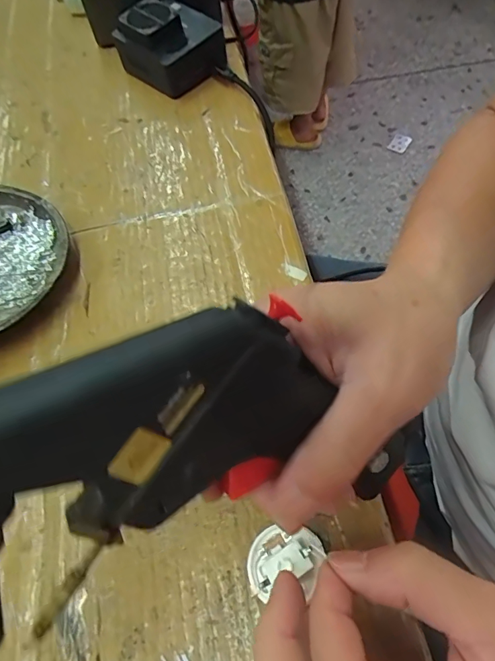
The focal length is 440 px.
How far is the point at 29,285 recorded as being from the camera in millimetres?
323

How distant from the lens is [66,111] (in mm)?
423

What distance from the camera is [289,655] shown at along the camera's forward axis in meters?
0.148

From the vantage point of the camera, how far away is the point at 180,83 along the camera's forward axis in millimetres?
415

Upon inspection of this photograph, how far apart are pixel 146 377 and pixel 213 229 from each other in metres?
0.217

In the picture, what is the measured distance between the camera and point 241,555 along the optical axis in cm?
21.9

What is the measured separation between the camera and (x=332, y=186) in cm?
147.9

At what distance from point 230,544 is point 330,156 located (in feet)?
5.037

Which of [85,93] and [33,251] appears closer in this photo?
[33,251]

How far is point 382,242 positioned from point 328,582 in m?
1.283

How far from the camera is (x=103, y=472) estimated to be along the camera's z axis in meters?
0.135

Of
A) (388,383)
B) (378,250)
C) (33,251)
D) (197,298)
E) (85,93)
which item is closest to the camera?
(388,383)

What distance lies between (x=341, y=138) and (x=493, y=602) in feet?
5.490

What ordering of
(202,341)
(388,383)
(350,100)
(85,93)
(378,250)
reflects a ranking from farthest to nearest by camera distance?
(350,100)
(378,250)
(85,93)
(388,383)
(202,341)

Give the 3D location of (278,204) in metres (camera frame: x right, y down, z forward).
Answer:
(0.024, -0.095, 0.339)

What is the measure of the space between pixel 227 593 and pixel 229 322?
150 mm

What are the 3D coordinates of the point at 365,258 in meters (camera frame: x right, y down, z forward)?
(0.355, -0.215, 1.309)

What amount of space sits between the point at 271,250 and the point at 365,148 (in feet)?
4.764

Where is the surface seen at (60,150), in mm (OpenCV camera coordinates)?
(-162, -156, 403)

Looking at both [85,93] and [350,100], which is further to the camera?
[350,100]

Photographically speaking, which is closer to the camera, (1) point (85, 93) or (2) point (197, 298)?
(2) point (197, 298)

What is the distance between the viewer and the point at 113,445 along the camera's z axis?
0.133 metres

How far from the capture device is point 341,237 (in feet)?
4.437
